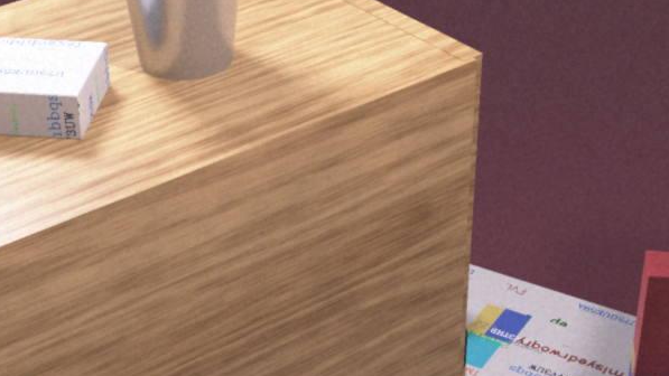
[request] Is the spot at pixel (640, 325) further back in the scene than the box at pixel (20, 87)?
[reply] yep
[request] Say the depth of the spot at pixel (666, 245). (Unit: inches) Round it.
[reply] 111
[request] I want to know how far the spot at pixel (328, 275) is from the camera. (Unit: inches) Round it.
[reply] 37
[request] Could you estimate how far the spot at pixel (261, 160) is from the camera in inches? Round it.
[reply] 34
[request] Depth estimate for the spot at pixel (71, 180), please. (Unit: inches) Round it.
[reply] 32
